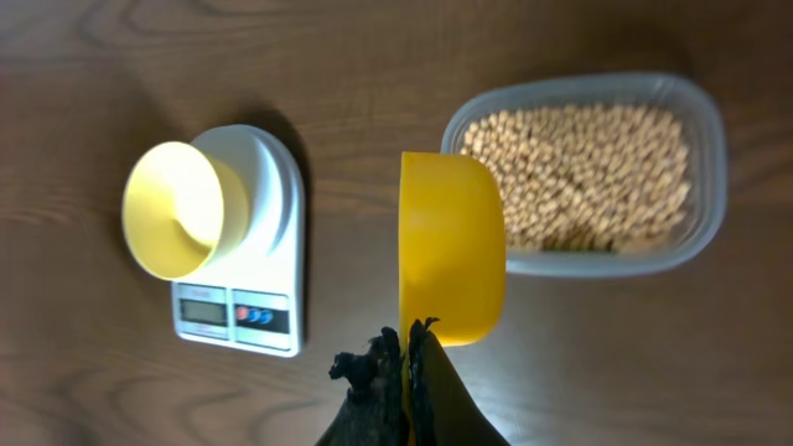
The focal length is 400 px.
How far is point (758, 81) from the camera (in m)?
0.27
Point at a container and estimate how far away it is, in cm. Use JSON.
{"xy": [659, 91], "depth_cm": 23.4}
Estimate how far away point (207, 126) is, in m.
0.44
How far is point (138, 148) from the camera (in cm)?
47.5
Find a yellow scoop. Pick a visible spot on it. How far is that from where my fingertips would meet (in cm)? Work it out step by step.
Where the fingertips would meet: pixel (391, 368), depth ≈ 9.5 cm
Yellow scoop: pixel (452, 247), depth ≈ 10.8 cm
Ahead = object depth - fingertip depth = 10.8 - 9.5 = 1.3 cm
Right of the fingertips ≈ 1.6 cm
Down from the fingertips ≈ -2.8 cm
Distance = √(ahead² + right² + down²) = √(1.3² + 1.6² + (-2.8)²) = 3.5 cm
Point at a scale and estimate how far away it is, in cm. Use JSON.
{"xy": [238, 299], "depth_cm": 39.4}
